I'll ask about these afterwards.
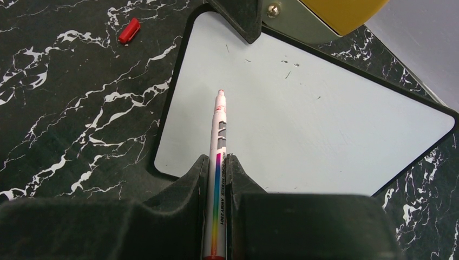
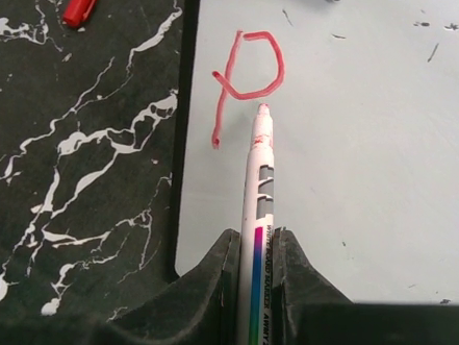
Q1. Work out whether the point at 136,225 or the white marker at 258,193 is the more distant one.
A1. The point at 136,225.

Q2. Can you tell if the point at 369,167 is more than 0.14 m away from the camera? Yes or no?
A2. Yes.

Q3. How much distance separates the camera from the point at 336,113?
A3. 0.202 m.

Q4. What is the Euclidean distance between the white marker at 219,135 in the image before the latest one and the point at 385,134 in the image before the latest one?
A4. 0.216 m.

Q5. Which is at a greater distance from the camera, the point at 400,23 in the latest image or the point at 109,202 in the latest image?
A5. The point at 109,202 in the latest image.

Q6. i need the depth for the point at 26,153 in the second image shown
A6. 0.323 m.

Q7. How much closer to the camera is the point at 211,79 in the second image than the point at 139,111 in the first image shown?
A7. 0.136 m.

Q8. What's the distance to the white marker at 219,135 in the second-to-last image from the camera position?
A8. 0.148 m.

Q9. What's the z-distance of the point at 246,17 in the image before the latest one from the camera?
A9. 0.182 m.

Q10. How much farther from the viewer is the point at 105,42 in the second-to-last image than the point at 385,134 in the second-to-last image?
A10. 0.078 m.

